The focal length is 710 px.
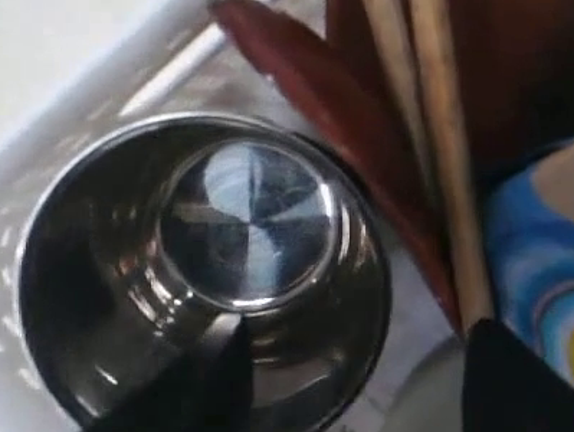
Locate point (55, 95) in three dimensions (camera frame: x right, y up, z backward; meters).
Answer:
(-0.066, 0.035, -0.209)

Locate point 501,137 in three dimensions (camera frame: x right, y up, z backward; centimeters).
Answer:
(5.4, 2.0, -17.4)

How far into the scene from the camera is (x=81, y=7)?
0.673 feet

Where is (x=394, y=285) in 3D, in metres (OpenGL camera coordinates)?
(0.033, -0.021, -0.213)

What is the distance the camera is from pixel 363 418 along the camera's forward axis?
0.221 meters

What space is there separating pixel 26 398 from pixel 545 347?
162 millimetres

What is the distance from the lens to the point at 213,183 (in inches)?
7.44

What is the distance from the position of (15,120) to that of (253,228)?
7.8 centimetres

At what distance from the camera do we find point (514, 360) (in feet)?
0.324

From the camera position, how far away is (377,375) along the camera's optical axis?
21.9cm

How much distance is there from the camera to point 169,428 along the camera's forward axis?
82 mm

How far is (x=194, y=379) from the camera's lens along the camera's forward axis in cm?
9.5

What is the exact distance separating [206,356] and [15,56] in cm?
14.0

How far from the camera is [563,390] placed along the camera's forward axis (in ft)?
0.297

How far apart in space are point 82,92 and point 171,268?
5.8 centimetres

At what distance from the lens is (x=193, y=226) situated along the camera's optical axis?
192 mm
